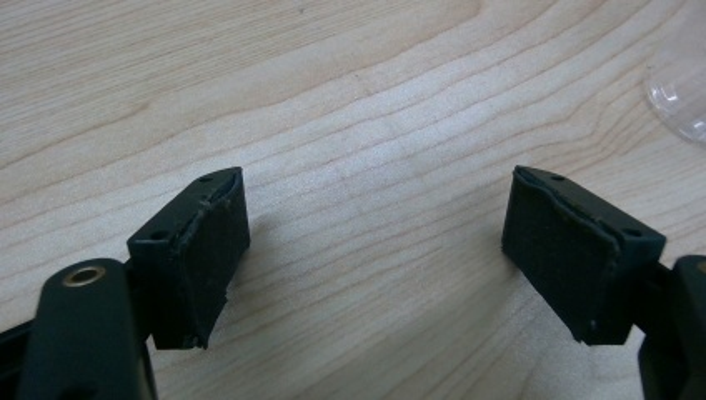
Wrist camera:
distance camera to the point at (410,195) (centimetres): 10.8
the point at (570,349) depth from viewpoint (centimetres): 9.2
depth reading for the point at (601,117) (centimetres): 12.0
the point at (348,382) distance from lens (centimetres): 8.8
